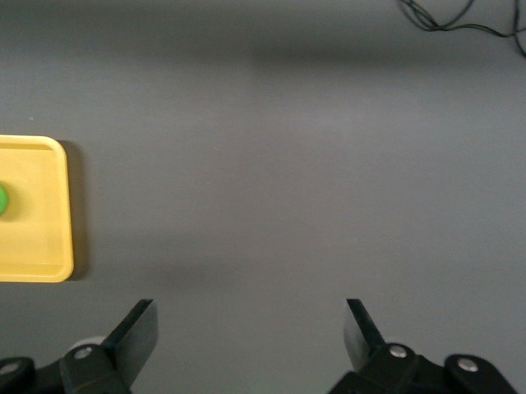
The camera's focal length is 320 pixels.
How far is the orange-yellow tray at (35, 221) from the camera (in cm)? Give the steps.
True size ≈ 26.2 cm
Edge pixels: (36, 136), (36, 281)
Apparent size = 281 - 136 = 145 px
Depth = focal length * true size / apparent size = 320 * 26.2 / 145 = 57.8 cm
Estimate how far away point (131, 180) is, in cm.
57.3
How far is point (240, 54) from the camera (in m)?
0.540
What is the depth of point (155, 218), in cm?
58.5
